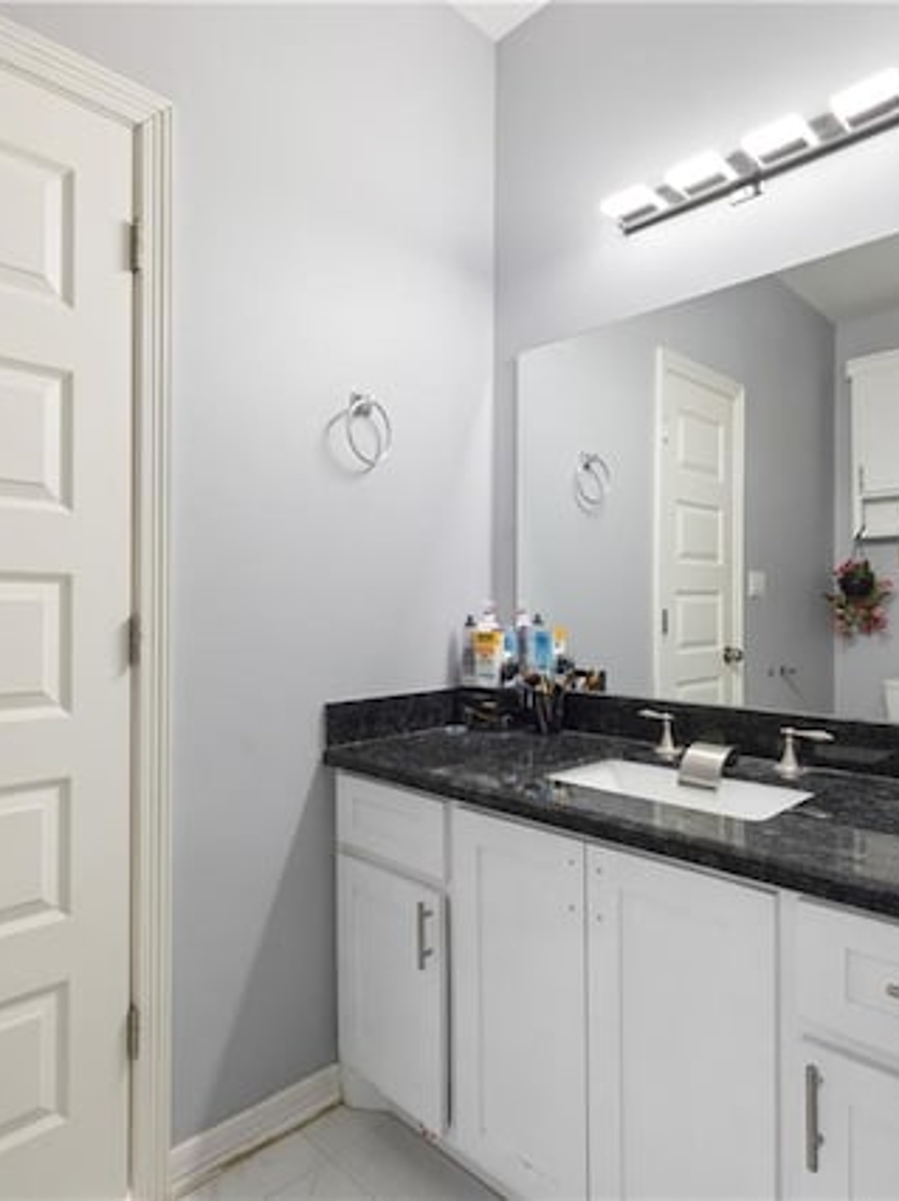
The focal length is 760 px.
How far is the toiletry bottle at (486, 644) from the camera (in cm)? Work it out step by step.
Opposite edges: (486, 602), (488, 687)
Actual size ≈ 23.5 cm
Apparent size = √((488 - 486)² + (687 - 602)²) = 85 px
Distance from the camera = focal length · actual size / apparent size = 760 · 23.5 / 85 = 210.1 cm
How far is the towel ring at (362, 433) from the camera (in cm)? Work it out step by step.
Opposite edges: (384, 405), (339, 460)
Actual size ≈ 18.2 cm
Apparent size = √((384 - 339)² + (460 - 405)²) = 71 px
Distance from the camera = focal length · actual size / apparent size = 760 · 18.2 / 71 = 194.8 cm
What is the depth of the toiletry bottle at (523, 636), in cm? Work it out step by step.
Opposite edges: (522, 606), (521, 674)
Actual size ≈ 18.9 cm
Apparent size = √((522 - 521)² + (674 - 606)²) = 68 px
Distance from the camera = focal length · actual size / apparent size = 760 · 18.9 / 68 = 211.2 cm
